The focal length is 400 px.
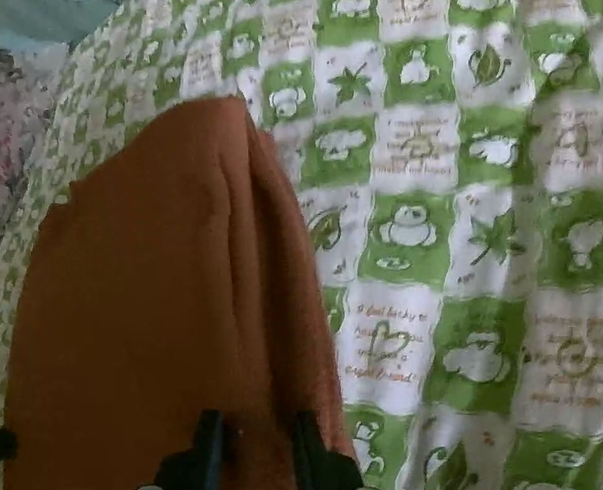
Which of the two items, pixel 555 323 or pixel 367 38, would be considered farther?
pixel 367 38

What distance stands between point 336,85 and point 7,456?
29.4cm

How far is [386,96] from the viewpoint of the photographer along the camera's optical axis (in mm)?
201

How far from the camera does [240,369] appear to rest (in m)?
0.129

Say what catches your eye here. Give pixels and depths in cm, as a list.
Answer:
- checked bedspread [548, 217]: 14.2 cm

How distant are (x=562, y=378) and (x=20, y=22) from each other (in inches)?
25.82

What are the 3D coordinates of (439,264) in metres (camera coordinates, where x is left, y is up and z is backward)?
(-0.058, -0.006, -0.161)

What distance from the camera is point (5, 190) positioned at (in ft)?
1.477

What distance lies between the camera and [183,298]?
152 mm

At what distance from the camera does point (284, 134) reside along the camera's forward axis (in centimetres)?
22.8

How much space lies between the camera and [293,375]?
0.129 meters

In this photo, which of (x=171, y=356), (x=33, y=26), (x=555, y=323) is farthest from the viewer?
(x=33, y=26)

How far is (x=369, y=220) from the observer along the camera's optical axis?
0.181 meters

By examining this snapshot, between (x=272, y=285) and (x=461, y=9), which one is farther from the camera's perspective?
(x=461, y=9)

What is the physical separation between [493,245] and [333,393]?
0.296 feet

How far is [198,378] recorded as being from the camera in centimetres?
13.5

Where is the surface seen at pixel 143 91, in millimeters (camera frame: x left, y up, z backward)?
(133, 142, -316)

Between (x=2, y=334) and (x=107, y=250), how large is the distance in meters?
0.293
